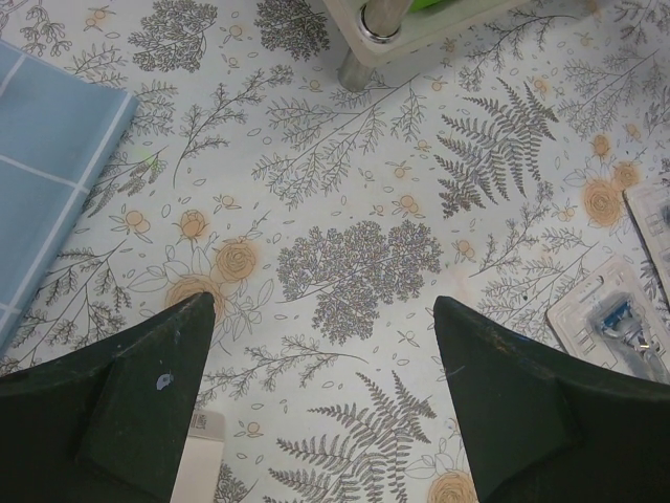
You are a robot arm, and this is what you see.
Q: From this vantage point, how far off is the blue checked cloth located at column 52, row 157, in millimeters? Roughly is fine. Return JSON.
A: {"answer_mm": 264}
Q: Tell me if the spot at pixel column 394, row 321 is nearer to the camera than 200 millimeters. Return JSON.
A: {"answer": false}
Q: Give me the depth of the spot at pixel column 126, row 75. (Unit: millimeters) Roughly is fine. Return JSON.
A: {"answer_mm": 290}
